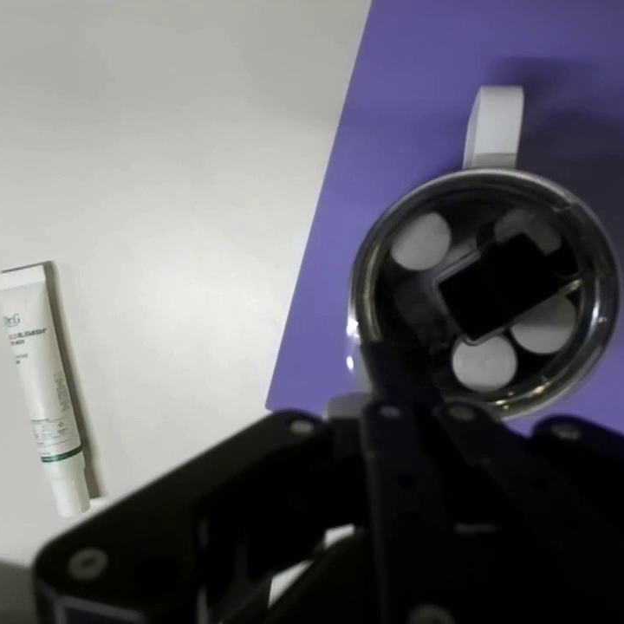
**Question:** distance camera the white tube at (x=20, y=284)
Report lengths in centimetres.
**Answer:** 35.2 cm

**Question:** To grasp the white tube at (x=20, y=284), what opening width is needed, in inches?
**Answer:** 0.9 in

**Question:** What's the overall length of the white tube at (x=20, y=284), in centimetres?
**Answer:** 14.3 cm

